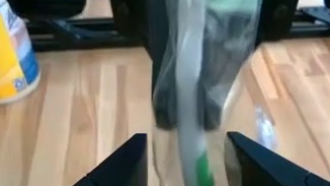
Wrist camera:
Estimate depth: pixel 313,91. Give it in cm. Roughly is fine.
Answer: About 54 cm.
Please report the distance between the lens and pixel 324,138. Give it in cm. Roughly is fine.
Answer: About 48 cm.
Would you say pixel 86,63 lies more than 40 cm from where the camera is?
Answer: Yes.
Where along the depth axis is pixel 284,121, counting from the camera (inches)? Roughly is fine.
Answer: About 20 in.
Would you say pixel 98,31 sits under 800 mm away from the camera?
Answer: Yes.
